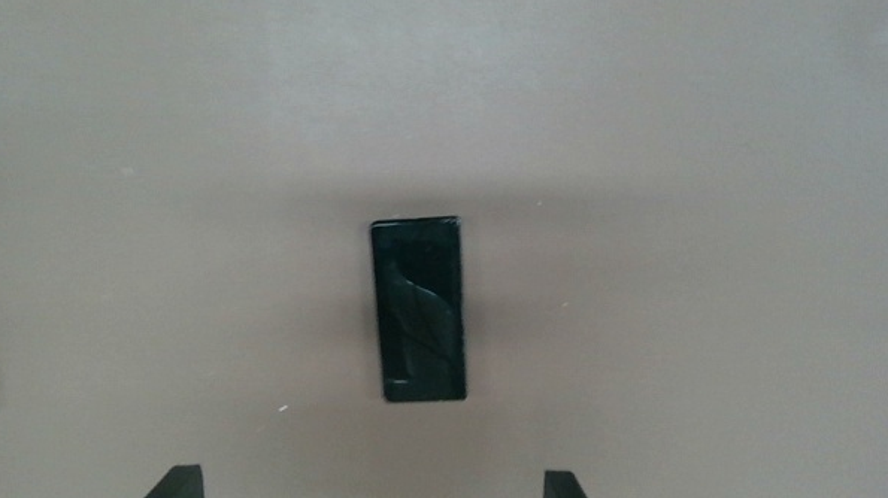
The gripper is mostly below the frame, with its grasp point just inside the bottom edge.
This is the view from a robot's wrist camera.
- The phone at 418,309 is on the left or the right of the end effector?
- right
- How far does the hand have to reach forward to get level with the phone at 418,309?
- 30.5 centimeters
